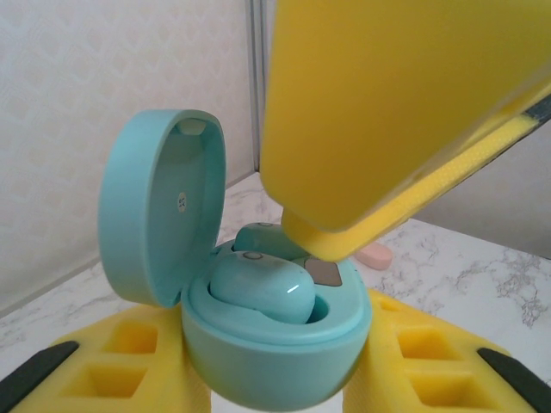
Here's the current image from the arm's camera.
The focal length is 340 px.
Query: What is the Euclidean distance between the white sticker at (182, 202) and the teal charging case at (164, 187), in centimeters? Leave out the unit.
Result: 1.2
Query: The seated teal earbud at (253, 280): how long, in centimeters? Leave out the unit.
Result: 2.1
